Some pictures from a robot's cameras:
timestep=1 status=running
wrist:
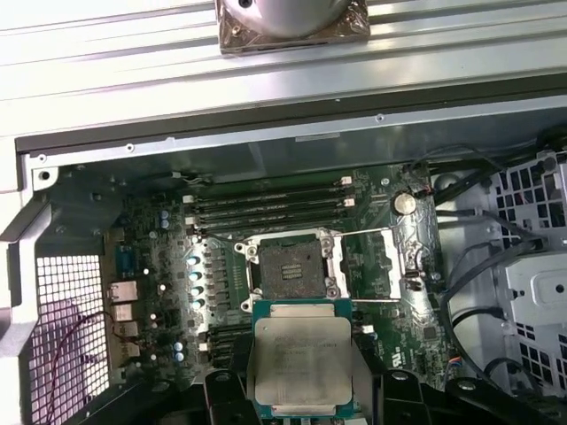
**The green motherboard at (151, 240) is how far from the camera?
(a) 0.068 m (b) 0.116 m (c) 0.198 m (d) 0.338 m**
d

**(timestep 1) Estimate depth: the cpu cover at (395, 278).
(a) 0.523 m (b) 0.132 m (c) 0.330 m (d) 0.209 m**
c

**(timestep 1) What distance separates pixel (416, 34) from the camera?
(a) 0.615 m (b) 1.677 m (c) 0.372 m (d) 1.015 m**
c

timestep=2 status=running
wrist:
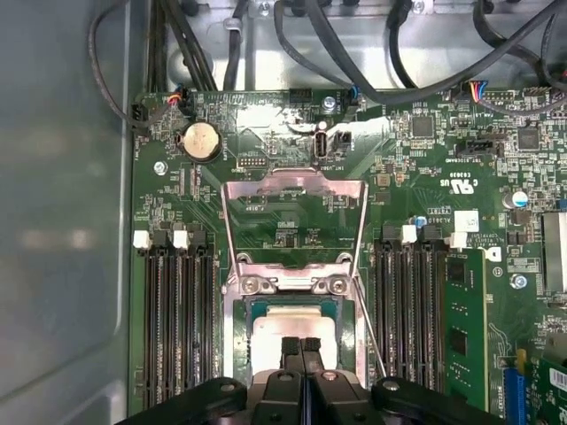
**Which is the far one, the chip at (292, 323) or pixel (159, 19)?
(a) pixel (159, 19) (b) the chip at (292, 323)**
a

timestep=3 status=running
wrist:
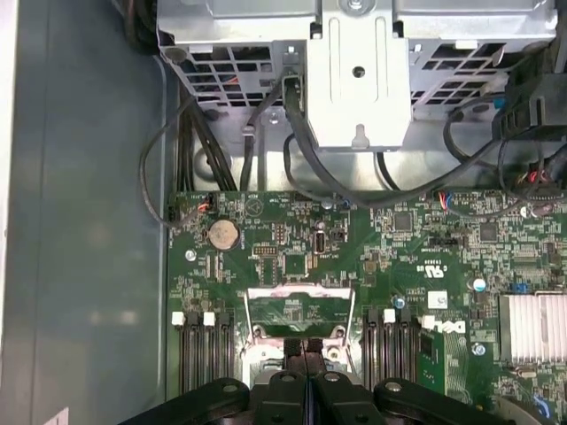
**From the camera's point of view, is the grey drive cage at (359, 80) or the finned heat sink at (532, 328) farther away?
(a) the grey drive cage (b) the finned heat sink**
b

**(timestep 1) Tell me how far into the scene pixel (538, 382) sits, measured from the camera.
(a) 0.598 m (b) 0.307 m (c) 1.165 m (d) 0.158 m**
b

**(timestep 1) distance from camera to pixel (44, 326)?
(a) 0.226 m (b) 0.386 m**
a

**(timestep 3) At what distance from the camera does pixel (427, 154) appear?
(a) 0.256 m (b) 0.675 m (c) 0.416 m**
a

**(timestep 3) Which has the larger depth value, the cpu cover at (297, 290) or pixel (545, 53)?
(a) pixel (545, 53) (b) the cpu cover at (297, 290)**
b

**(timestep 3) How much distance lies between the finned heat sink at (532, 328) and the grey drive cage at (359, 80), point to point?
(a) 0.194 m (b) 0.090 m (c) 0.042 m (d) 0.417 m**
a

